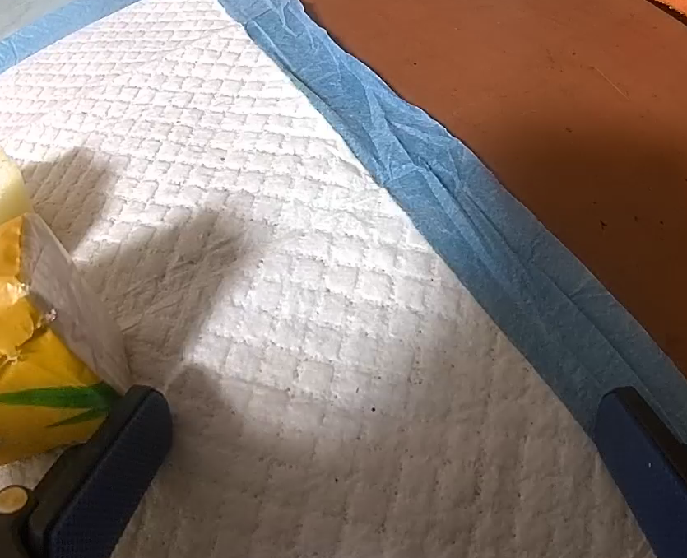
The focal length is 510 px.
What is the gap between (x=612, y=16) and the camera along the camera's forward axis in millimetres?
203

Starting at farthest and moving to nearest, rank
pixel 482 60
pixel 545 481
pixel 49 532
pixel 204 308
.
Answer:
1. pixel 482 60
2. pixel 204 308
3. pixel 545 481
4. pixel 49 532

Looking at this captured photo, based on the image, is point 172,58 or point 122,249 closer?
point 122,249

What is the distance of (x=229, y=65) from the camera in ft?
0.63

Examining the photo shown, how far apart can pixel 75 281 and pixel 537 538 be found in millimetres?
118

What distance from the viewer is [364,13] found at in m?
0.21

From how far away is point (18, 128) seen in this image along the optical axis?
18.6 cm

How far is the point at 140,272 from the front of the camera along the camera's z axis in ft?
0.46

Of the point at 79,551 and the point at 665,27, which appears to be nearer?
the point at 79,551

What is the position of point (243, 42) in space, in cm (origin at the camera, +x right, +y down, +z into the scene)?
(-4.5, -10.1, 19.9)

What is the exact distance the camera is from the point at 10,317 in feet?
0.25

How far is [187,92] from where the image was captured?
18.5 centimetres

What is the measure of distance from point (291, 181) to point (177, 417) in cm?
7.7

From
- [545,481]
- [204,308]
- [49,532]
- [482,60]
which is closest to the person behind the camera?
[49,532]

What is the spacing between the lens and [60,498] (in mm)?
70

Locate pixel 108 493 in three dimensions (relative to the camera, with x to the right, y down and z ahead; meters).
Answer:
(-0.044, 0.040, 0.082)

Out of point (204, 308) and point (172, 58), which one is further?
point (172, 58)

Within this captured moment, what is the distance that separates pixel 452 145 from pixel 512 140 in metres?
0.02

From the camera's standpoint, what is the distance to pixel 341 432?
0.11m

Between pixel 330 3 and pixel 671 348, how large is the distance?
0.667 ft

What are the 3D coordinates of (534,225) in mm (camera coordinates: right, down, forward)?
(53, -15, 135)

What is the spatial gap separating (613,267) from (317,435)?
0.09m

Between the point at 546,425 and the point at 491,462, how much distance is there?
0.053ft
